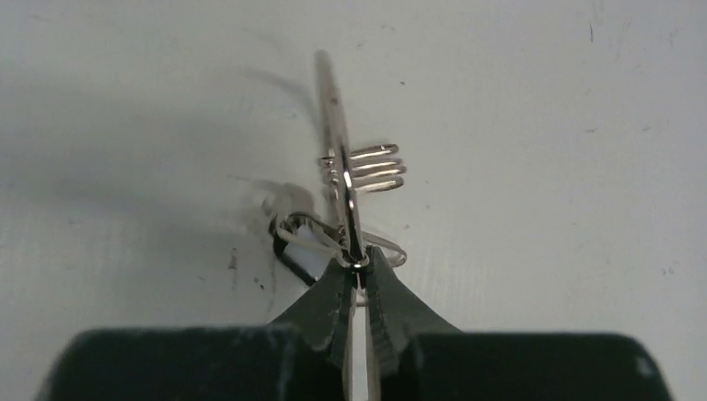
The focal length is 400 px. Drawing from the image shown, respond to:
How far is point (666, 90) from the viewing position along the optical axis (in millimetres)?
303

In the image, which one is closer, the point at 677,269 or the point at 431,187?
the point at 431,187

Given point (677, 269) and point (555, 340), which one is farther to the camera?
point (677, 269)

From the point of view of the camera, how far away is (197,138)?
0.164 m

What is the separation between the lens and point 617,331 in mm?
267

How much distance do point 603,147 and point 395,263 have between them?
18.1 centimetres

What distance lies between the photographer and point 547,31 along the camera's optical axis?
0.251m

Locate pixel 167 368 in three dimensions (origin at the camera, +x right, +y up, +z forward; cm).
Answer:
(-1.5, -1.3, 3.1)

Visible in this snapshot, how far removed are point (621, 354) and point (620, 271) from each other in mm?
293

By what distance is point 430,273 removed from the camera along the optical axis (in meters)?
0.207

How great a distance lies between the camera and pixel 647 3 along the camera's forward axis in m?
0.298

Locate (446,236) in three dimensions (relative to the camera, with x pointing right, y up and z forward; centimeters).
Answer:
(5.0, -1.9, 21.2)

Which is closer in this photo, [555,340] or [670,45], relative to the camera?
[555,340]

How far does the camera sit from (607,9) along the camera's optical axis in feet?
0.911

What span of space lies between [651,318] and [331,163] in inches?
10.64

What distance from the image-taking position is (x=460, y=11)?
22.3cm

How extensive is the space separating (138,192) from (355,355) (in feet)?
0.366
